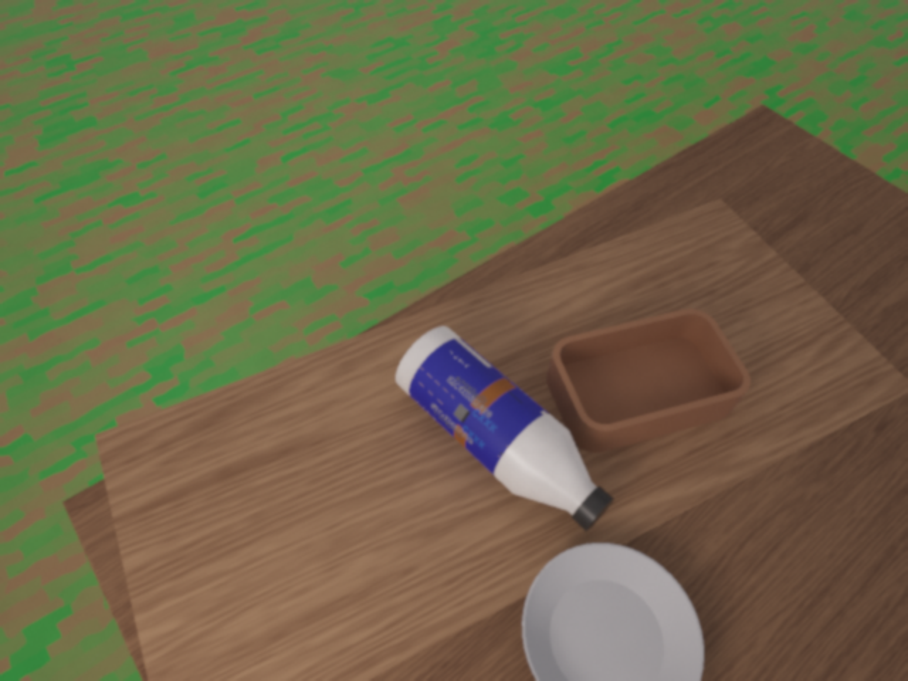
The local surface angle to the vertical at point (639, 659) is 90 degrees.
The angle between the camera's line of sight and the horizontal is 55 degrees.
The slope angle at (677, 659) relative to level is 40 degrees.
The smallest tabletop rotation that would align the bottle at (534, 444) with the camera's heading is 46 degrees.
